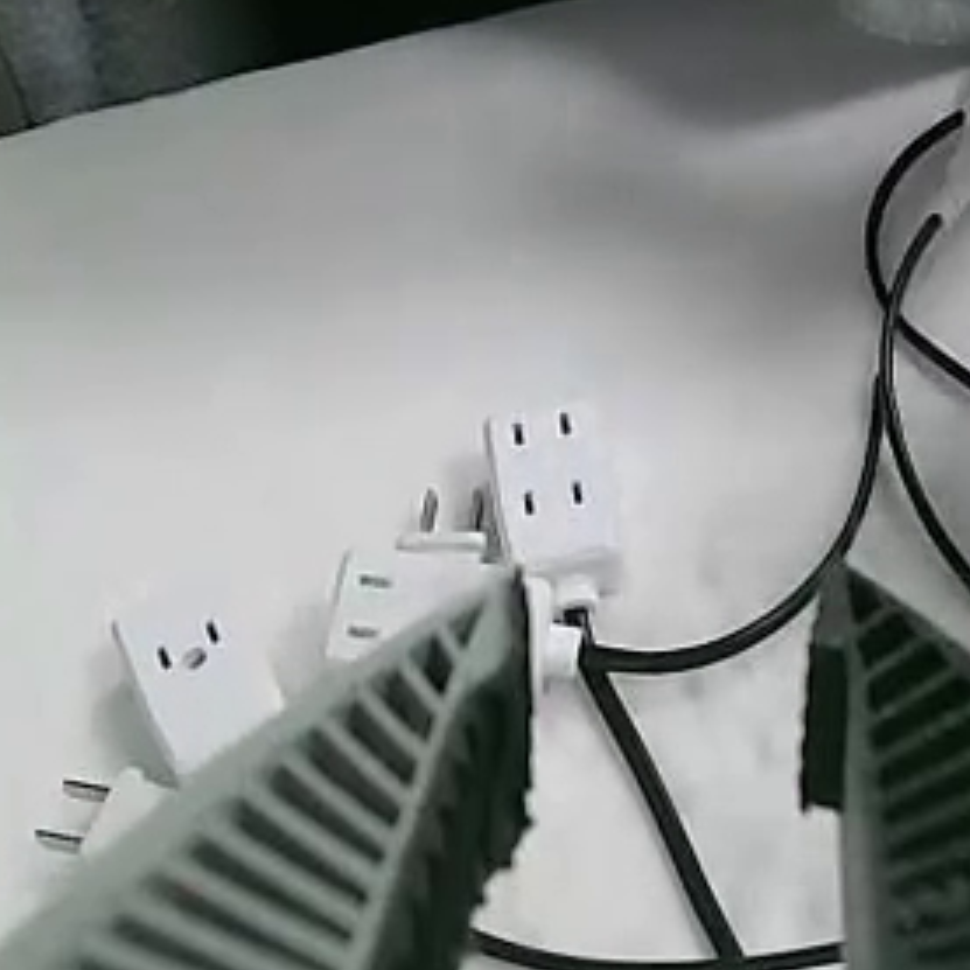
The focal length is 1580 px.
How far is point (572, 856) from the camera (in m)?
0.324
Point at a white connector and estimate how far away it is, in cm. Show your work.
Position in the image: (197, 677)
Opposite edges: (138, 703), (258, 653)
Size in the image = sqrt((258 - 138)**2 + (703 - 653)**2) = 130 px
Real size ~ 2.8 cm
Depth = focal length * real size / size in the image = 1580 * 2.8 / 130 = 34.0 cm
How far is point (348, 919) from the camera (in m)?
0.095
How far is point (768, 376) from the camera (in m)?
0.403
